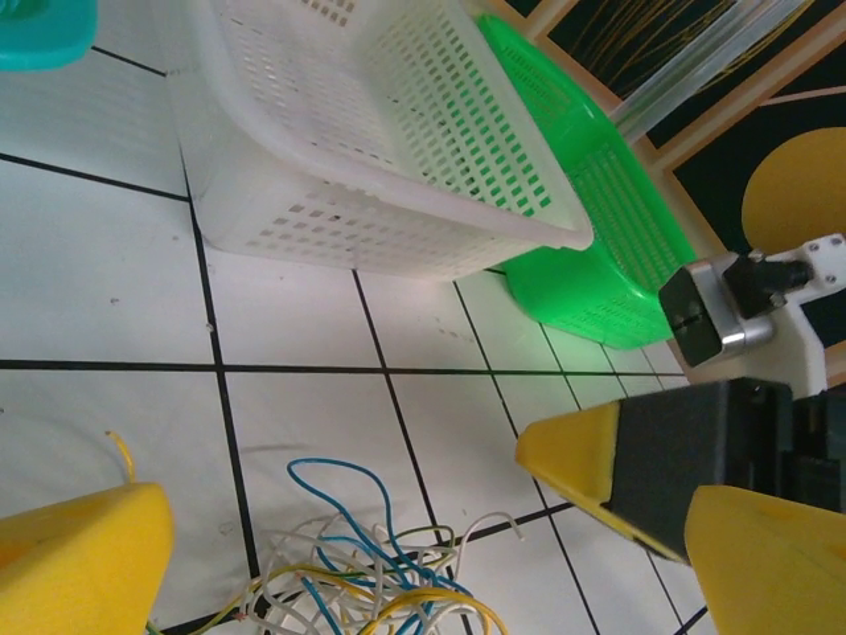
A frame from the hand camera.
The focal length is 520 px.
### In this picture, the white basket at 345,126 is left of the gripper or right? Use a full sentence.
The white basket at 345,126 is positioned to the gripper's left.

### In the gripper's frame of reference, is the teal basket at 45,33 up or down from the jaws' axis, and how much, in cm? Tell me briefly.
It's 7.9 cm up in the gripper's frame.

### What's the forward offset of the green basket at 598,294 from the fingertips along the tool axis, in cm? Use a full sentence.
The along-axis distance from the fingertips to the green basket at 598,294 works out to 29.6 cm.

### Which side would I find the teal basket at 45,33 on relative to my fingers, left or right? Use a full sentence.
Compared with the jaws, the teal basket at 45,33 is off to the left.

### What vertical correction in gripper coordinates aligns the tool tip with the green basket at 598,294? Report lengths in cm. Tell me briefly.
The gripper should go 8.6 cm down.

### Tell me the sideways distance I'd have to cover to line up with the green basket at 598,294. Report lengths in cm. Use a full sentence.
Relative to the jaws, the side-to-side position of the green basket at 598,294 is 13.2 cm right.

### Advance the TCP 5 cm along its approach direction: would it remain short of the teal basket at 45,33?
Yes

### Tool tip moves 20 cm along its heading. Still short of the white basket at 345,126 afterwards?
Yes

